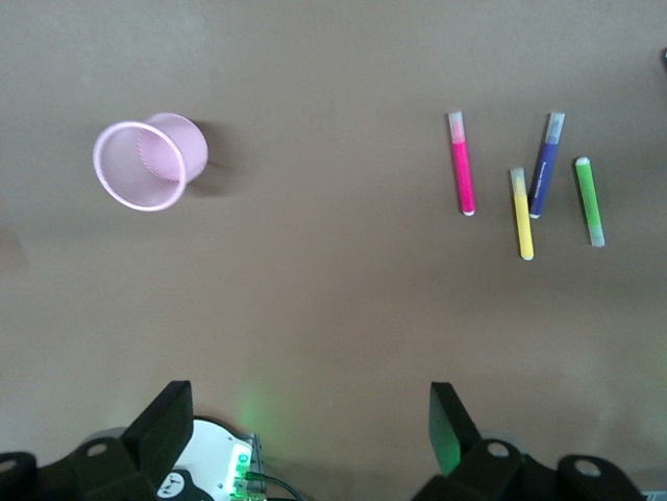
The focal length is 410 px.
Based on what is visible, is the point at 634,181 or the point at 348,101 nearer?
the point at 348,101

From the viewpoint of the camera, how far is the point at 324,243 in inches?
21.56

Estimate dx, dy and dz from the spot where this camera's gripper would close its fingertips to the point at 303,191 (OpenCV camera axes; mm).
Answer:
(-31, -143, 351)

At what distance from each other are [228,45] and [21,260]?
0.41 meters

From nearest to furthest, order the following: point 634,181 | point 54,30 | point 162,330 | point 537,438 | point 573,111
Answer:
1. point 54,30
2. point 573,111
3. point 634,181
4. point 162,330
5. point 537,438

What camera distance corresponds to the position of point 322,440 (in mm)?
712

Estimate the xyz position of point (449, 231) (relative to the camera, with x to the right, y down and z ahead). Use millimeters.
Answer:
(153, -32, 545)

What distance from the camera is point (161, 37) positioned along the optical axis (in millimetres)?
437

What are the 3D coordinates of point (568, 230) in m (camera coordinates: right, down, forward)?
(0.318, -0.034, 0.549)

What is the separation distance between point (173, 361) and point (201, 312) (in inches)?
4.20

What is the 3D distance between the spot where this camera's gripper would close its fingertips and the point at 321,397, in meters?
0.53

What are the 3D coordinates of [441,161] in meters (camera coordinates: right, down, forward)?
(0.131, -0.117, 0.504)

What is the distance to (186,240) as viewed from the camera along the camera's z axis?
0.54m

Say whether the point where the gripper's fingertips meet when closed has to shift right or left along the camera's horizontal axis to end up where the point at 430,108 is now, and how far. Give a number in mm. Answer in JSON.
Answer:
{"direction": "right", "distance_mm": 122}

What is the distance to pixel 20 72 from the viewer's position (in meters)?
0.45

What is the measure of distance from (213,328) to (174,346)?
0.07 m

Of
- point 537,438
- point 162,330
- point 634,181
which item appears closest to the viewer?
point 634,181

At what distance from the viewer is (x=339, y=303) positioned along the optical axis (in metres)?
0.59

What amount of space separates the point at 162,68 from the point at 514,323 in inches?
23.04

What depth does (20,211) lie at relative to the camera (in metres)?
0.52

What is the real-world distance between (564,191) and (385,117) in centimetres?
25.8

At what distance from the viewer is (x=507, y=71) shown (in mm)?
461

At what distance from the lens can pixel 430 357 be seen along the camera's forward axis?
636 mm

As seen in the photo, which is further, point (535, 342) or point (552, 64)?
point (535, 342)

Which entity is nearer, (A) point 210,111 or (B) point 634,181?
(A) point 210,111

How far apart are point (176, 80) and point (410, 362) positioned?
50.8 centimetres

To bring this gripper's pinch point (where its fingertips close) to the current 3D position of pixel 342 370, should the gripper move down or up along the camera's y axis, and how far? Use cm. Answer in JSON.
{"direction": "down", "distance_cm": 12.0}
